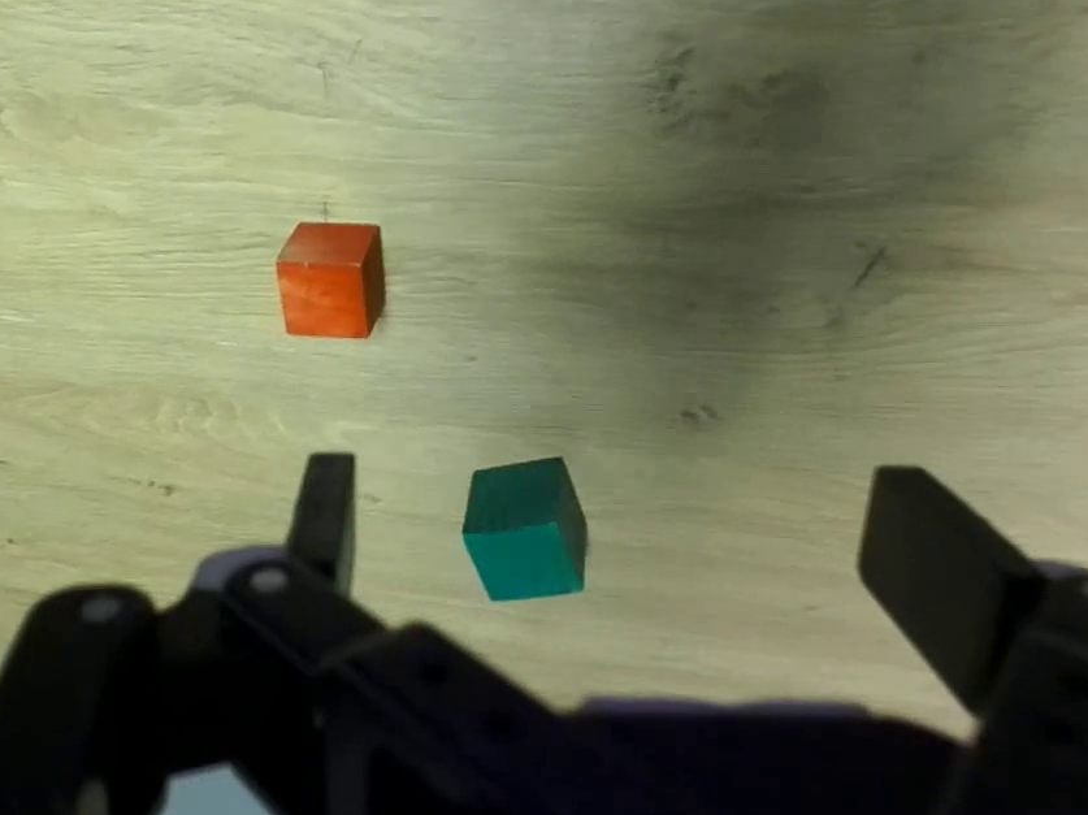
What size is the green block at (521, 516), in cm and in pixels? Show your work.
Physical size ≈ 6.9 cm
Opposite edges: (514, 465), (534, 597)
Apparent size = √((534 - 514)² + (597 - 465)²) = 134 px
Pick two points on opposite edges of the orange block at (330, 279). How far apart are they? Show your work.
Physical size ≈ 5.2 cm
Opposite edges: (330, 224), (330, 336)
Apparent size = 336 - 224 = 112 px
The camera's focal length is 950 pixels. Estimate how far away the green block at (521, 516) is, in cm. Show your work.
Distance = focal length × physical size / apparent size = 950 × 6.9 / 134 = 48.9 cm
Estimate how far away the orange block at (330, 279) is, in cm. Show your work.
Distance = focal length × physical size / apparent size = 950 × 5.2 / 112 = 44.1 cm
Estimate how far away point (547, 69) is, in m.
0.38
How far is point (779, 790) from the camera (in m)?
0.09
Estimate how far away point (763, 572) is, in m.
0.53
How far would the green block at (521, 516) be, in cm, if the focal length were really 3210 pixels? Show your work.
Distance = focal length × physical size / apparent size = 3210 × 6.9 / 134 = 165.3 cm
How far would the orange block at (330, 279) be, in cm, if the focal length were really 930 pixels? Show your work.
Distance = focal length × physical size / apparent size = 930 × 5.2 / 112 = 43.2 cm
